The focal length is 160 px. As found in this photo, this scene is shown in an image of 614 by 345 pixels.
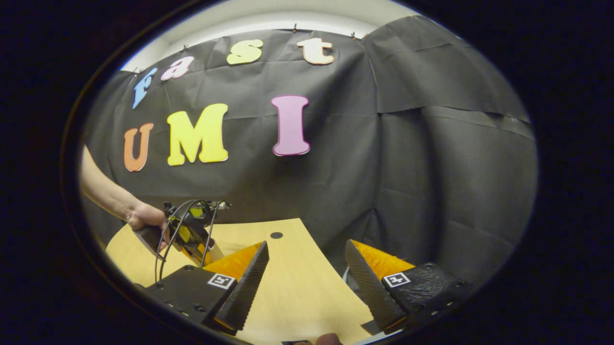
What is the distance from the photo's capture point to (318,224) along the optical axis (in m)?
0.752

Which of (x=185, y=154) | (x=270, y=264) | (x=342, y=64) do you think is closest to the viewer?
(x=270, y=264)

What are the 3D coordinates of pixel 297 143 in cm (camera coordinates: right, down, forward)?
(-4.6, -15.9, 64.4)

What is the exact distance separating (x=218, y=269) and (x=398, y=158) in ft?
2.388

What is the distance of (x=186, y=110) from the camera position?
502 millimetres

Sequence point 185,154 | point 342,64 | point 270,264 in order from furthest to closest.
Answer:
point 342,64
point 185,154
point 270,264

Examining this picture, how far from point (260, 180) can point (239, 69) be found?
0.666m

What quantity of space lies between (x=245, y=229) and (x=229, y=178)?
0.263 metres

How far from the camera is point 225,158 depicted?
590 millimetres

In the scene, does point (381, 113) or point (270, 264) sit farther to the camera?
point (381, 113)

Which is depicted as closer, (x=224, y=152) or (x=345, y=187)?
(x=224, y=152)

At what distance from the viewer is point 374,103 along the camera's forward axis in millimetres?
681

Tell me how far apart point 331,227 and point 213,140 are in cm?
75.0

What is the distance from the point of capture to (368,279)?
0.075 meters

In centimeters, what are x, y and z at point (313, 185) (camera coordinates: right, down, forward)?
(2.5, 4.4, 70.2)

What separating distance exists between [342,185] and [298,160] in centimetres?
25.3

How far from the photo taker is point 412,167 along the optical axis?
0.540 metres

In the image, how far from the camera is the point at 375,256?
10.0cm

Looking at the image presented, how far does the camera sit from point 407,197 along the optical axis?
57.0 cm

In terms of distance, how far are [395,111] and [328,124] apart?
0.336 meters

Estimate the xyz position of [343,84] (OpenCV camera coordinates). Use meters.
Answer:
(0.179, -0.535, 0.639)

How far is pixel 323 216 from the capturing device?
2.449ft
